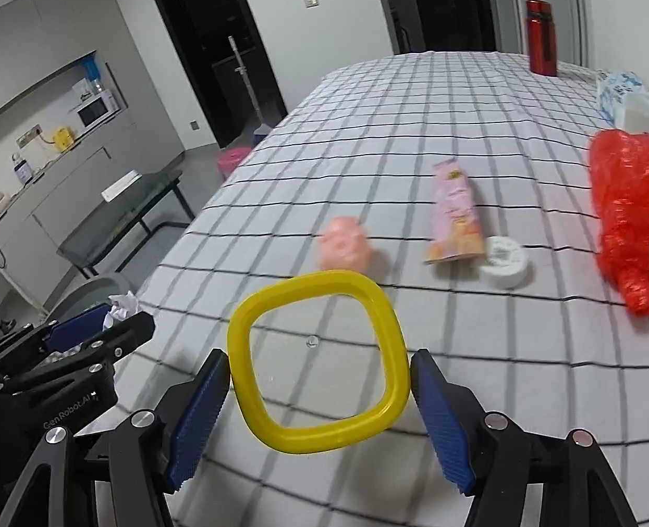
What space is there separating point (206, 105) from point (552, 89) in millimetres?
2807

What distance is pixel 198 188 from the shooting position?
2276 millimetres

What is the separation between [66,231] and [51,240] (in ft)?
0.51

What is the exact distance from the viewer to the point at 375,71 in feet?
2.24

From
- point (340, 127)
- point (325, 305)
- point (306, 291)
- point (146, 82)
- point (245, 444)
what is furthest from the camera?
point (146, 82)

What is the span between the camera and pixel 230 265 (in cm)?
26.8

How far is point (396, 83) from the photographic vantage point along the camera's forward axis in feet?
1.83

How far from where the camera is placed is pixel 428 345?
17.2 cm

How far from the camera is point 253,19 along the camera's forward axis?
5.901 feet

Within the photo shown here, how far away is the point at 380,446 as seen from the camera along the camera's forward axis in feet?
0.45

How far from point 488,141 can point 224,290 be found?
0.32 metres

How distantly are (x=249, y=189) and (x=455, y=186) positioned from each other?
0.754 feet

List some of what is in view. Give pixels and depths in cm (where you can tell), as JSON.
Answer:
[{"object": "checked tablecloth", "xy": [421, 108], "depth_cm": 42.6}, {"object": "red plastic bag", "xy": [631, 217]}, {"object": "pink pig toy", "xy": [346, 249], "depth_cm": 20.6}, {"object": "pink wrapper", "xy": [455, 210], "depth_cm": 21.0}, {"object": "small white cap", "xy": [505, 267], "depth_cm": 18.0}, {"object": "yellow-rimmed clear lid", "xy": [317, 363]}]

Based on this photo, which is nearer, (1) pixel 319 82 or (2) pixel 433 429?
(2) pixel 433 429

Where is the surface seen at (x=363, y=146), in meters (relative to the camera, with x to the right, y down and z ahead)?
(0.047, -0.142, 0.370)

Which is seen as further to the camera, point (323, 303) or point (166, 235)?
point (166, 235)

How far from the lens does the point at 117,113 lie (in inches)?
84.05

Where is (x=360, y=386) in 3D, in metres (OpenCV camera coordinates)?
(0.020, 0.067, 0.165)
